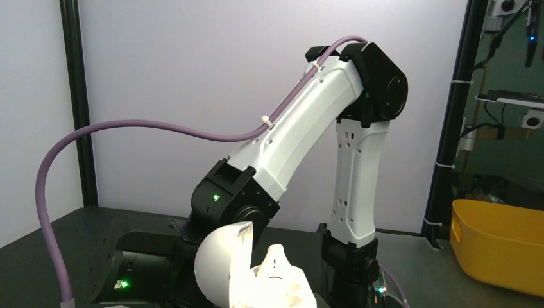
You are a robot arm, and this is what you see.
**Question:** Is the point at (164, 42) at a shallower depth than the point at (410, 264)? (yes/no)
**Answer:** No

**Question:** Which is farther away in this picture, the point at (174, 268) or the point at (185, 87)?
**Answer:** point at (185, 87)

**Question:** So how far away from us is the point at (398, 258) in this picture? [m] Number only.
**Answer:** 0.658

